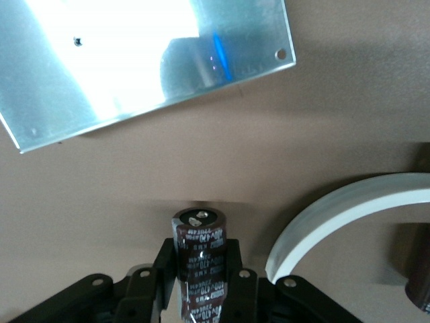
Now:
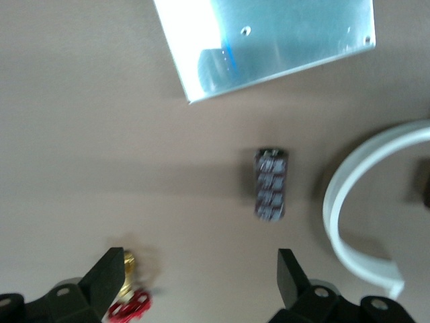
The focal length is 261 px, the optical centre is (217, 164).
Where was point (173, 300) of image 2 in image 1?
out of view
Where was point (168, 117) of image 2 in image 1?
[35, 164]
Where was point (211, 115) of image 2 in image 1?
[94, 162]
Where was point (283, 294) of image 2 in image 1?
on the gripper
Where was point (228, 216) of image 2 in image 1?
hidden
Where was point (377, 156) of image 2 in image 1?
[327, 230]
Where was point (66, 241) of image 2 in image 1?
out of view
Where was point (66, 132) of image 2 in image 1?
out of view
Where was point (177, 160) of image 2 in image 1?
[57, 220]
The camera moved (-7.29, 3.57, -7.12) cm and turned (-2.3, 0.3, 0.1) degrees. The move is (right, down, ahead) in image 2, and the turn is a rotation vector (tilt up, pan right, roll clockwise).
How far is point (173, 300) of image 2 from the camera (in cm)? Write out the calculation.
Match in image 1: out of view, so can't triangulate
Depth by eye ≈ 32.7 cm
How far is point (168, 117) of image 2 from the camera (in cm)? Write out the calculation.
Match in image 1: (35, 164)
Lens distortion: small
Without the rotation = (35, 164) rotated by (2.3, -0.3, -0.1) degrees = (33, 154)
Parallax in x = 33 - 168 = -135 px
Pixels from centre = 33 - 217 = -184 px
Depth = (focal length × move right - pixels from centre × move ahead) / parallax = (261 × (-7.29) - (-184) × (-7.12)) / (-135) = (-1902.69 - 1310.08) / (-135) = -3212.77 / (-135) = 23.8 cm
